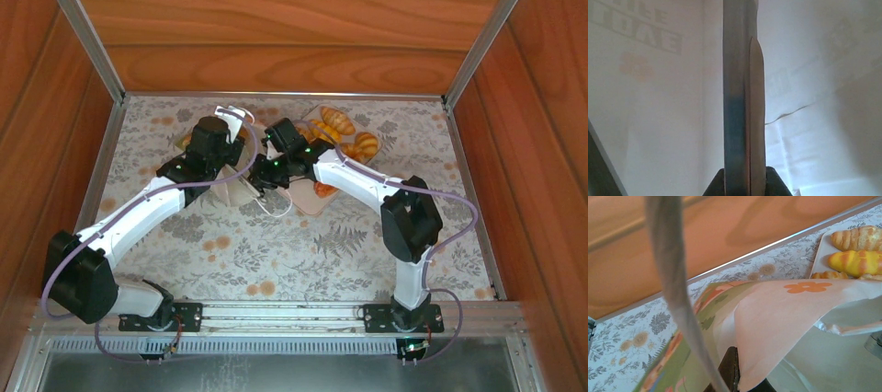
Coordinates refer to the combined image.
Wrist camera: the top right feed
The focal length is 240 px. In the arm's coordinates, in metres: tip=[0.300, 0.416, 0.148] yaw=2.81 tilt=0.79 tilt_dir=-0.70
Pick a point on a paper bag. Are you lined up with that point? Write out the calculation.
Paper bag: pixel (838, 72)
Where the gripper would land if lowered straight down: (860, 111)
Error right in the image ~ -0.018 m
Error up in the image ~ 0.030 m
Image right, in the arm's axes = (cos(yaw), sin(yaw)) = (cos(2.81), sin(2.81)) = (-0.946, 0.326)
Image up, in the arm's axes = (-sin(yaw), cos(yaw)) = (-0.326, -0.946)
Move = error right * image right + error up * image up = -0.018 * (-0.946, 0.326) + 0.030 * (-0.326, -0.946) = (0.007, -0.034) m
Goal = tip + move = (0.300, 0.416) + (0.007, -0.034) = (0.307, 0.382) m
Length of the move = sqrt(0.007**2 + (-0.034)**2) = 0.035 m
Lined up (within 0.02 m)? 0.035 >= 0.02, so no
